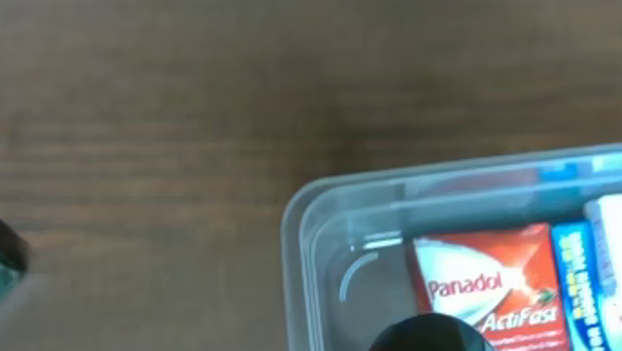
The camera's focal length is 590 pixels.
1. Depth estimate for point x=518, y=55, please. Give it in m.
I'd say 0.348 meters.
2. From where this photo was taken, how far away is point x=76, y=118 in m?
About 0.351 meters.
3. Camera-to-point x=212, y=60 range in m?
The camera is 0.357 meters from point x=212, y=60.
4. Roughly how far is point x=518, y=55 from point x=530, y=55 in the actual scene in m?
Roughly 0.008 meters.
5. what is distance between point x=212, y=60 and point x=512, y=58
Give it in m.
The distance is about 0.177 meters.
